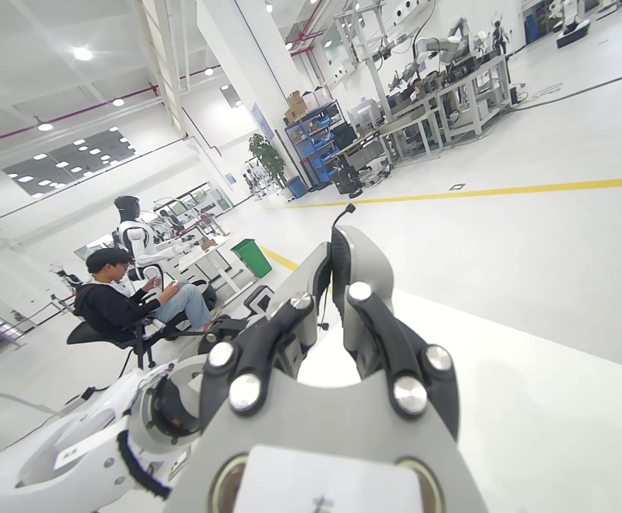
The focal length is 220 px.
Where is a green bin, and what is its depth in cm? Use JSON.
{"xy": [247, 250], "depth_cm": 249.6}
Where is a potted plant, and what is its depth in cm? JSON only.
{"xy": [262, 150], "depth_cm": 537.7}
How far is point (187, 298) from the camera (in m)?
1.880
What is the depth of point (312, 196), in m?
5.052
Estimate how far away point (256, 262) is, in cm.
259.1
